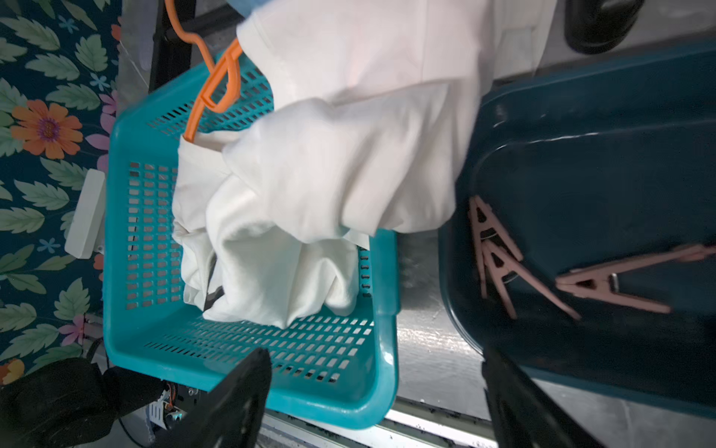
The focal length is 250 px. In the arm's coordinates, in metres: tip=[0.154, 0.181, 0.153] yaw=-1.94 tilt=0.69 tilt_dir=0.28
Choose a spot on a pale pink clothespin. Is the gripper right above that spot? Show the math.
Pale pink clothespin: at (585, 282)
Going straight down, the gripper lands at: (443, 291)
Error right in the picture ≈ 0.098 m
Error up in the picture ≈ 0.014 m
Picture right, in the arm's axes = (cos(yaw), sin(yaw)) = (cos(-1.94), sin(-1.94)) = (-0.361, -0.933)
Picture up, in the arm's axes = (-sin(yaw), cos(yaw)) = (0.933, -0.361)
Move = error right × picture right + error up × picture up = 0.098 × (-0.361, -0.933) + 0.014 × (0.933, -0.361) = (-0.022, -0.096) m
Goal = tip + move = (0.154, 0.181) + (-0.022, -0.096) = (0.132, 0.085) m
Length of the move = √((-0.022)² + (-0.096)²) = 0.098 m
Lined up (within 0.02 m)? 0.098 ≥ 0.02, so no
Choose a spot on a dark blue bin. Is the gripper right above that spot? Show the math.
Dark blue bin: at (590, 165)
Going straight down, the gripper lands at: (443, 291)
Error right in the picture ≈ 0.105 m
Error up in the picture ≈ 0.093 m
Picture right, in the arm's axes = (cos(yaw), sin(yaw)) = (cos(-1.94), sin(-1.94)) = (-0.361, -0.933)
Picture up, in the arm's axes = (-sin(yaw), cos(yaw)) = (0.933, -0.361)
Move = error right × picture right + error up × picture up = 0.105 × (-0.361, -0.933) + 0.093 × (0.933, -0.361) = (0.049, -0.132) m
Goal = tip + move = (0.154, 0.181) + (0.049, -0.132) = (0.203, 0.049) m
Length of the move = √(0.049² + (-0.132)²) = 0.141 m
Lined up (within 0.02 m)? 0.141 ≥ 0.02, so no
